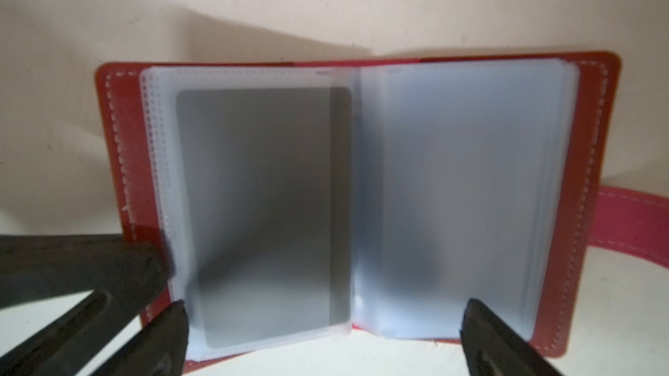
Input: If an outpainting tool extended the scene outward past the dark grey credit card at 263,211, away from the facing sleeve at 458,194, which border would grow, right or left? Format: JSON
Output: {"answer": "left"}
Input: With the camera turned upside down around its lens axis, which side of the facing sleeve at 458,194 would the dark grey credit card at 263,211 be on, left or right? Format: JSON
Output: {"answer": "right"}
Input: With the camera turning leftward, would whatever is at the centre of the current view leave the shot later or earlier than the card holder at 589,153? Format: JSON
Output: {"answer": "later"}
